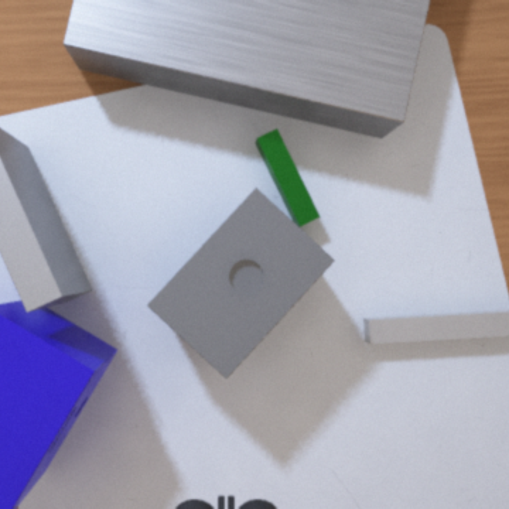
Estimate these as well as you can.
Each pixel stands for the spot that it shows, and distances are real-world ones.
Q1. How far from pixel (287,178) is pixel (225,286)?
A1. 9.4 cm

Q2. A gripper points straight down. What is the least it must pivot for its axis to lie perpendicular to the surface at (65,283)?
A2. 90 deg

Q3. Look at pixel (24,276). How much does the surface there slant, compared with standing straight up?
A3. 90 deg

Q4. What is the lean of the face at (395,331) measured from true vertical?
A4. 90 deg

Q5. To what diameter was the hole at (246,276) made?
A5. 2.0 cm

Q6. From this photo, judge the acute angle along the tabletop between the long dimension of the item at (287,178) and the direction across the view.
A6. 64 deg

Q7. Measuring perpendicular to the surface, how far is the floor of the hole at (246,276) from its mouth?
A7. 0.3 cm

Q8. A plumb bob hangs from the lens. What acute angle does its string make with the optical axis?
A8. 6 deg

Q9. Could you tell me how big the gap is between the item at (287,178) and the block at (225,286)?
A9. 0.9 cm

